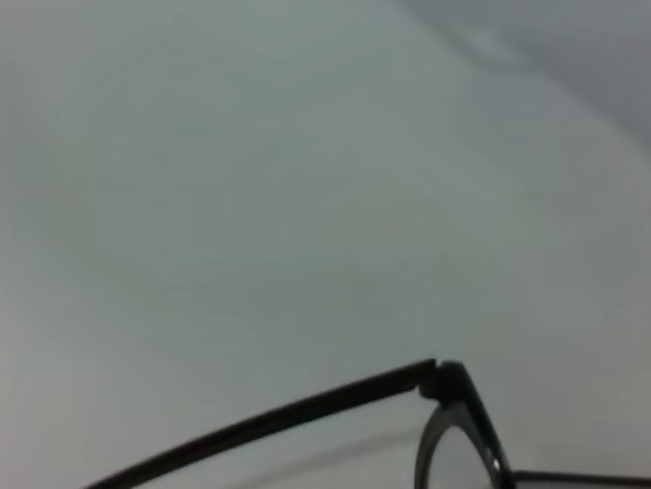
More than 0.2 m between the camera and the spot at [73, 406]?
Answer: Yep
I want to know how far the counter at [161, 150] is from the camera.
Answer: Around 0.286 m
How far is the spot at [47, 171] from me, looking through this camera?
Answer: Around 0.275 m
What distance is the spot at [340, 227] from the camera at?
Answer: Around 0.288 m
The spot at [279, 133] vs the spot at [617, 49], which is nearer the lens?
Answer: The spot at [279, 133]
i need the depth for the spot at [296, 200]
Answer: Around 0.289 m
From where this photo was taken, how far away is the spot at [37, 192]?
Answer: Around 0.271 m
